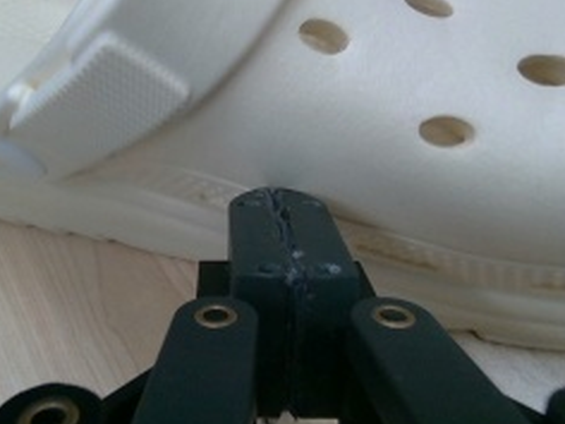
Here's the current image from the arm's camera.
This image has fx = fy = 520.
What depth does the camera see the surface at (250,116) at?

Roughly 98 millimeters.

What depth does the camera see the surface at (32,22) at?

Roughly 178 millimeters.

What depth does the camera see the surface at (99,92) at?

Roughly 93 millimeters.

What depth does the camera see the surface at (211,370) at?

Roughly 62 millimeters.

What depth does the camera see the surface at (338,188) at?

Roughly 104 millimeters.

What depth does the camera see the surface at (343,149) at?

Roughly 98 millimeters.

